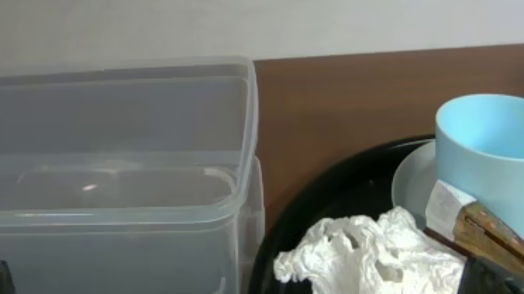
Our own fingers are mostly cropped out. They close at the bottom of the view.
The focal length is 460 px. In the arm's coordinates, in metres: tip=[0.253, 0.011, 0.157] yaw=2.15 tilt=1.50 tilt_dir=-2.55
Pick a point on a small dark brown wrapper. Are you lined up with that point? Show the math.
Small dark brown wrapper: pixel (500, 244)
Spot straight below the gripper: below the image
Gap right in the image ~ 0.135 m
Gap up in the image ~ 0.119 m
Image right, in the arm's axes = (cos(yaw), sin(yaw)) = (cos(2.15), sin(2.15)) = (-0.547, 0.837)
Image up, in the arm's axes = (-sin(yaw), cos(yaw)) = (-0.837, -0.547)
Move = gap right * image right + gap up * image up = 0.135 * (-0.547, 0.837) + 0.119 * (-0.837, -0.547) = (-0.173, 0.048) m
Target = tip + move = (0.253, 0.011) + (-0.173, 0.048) = (0.080, 0.059) m
Length of the move = sqrt((-0.173)**2 + 0.048**2) = 0.180 m
Lined up (within 0.02 m)? 0.180 >= 0.02, so no
